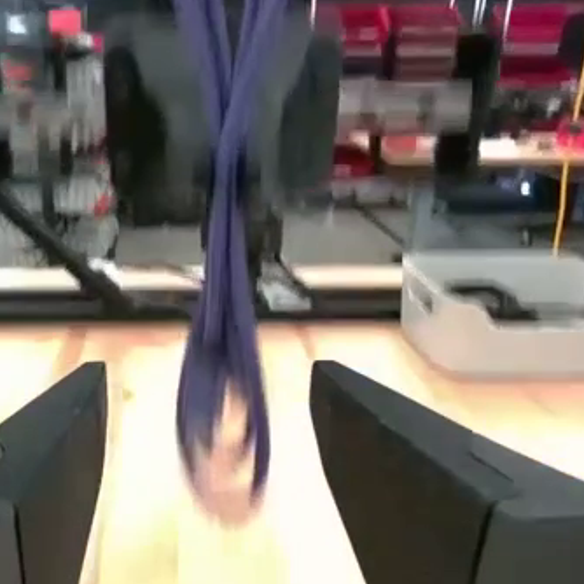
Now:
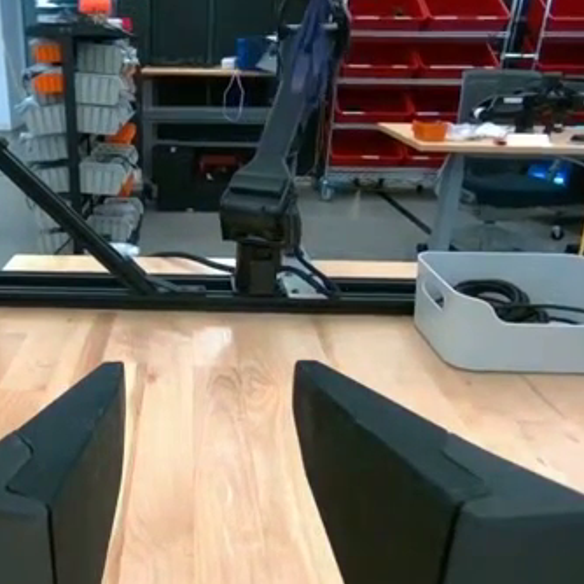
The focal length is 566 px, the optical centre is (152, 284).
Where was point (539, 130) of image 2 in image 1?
[506, 136]
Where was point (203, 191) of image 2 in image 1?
[178, 204]
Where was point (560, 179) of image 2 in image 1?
[526, 189]
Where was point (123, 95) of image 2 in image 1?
[95, 111]
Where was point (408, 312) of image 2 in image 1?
[394, 318]
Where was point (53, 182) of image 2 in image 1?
[25, 201]
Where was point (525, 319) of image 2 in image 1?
[517, 319]
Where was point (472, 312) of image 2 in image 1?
[463, 313]
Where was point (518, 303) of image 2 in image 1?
[508, 304]
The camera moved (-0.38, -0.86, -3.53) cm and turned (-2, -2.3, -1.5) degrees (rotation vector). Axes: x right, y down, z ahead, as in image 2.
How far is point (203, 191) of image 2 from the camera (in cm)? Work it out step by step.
Match in image 1: (178, 204)
Lens distortion: small
Corrected for the turn = (178, 204) rotated by (2, 2.3, 1.5) degrees = (203, 185)
Shift in y = 185 − 191 = -6 px, too small to triangulate
Depth by eye ≈ 374.4 cm
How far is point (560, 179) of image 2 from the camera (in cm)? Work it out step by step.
Match in image 1: (526, 189)
Lens distortion: small
Corrected for the turn = (526, 189) rotated by (2, 2.3, 1.5) degrees = (565, 176)
Shift in x = 565 − 560 = 5 px, too small to triangulate
Depth by eye ≈ 295.1 cm
